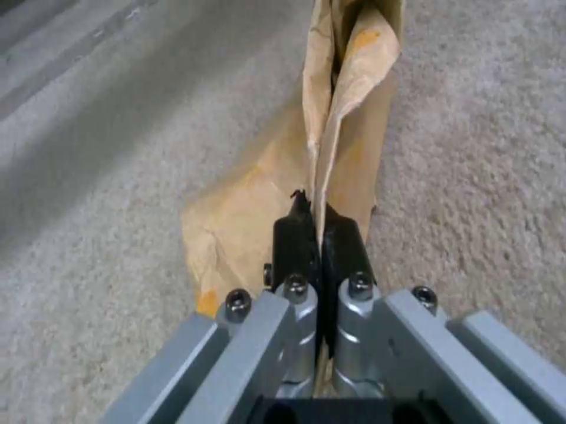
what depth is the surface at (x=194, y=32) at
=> Roughly 29.3 centimeters.
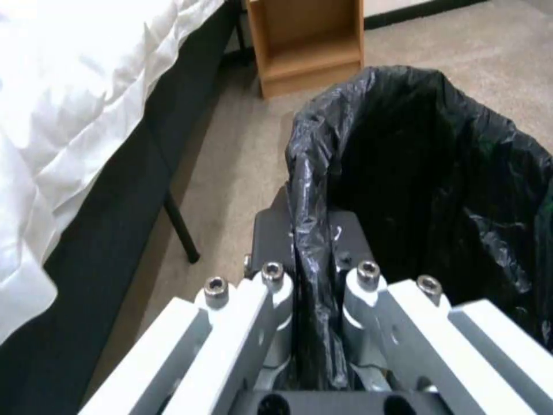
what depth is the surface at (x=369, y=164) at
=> Roughly 18.0 centimeters.
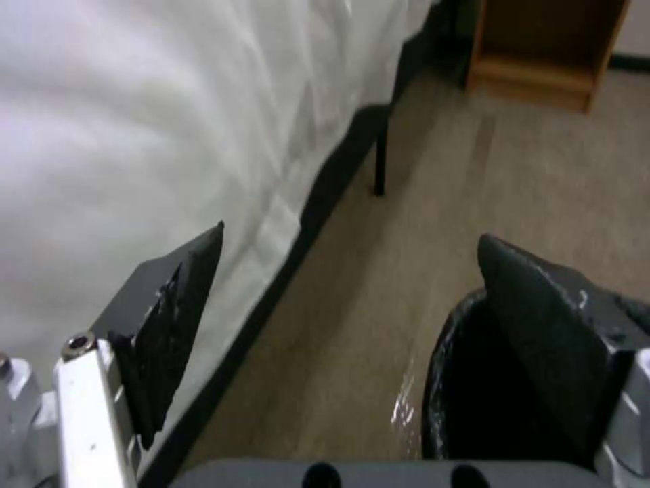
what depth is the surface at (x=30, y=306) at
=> Roughly 10.4 centimeters.
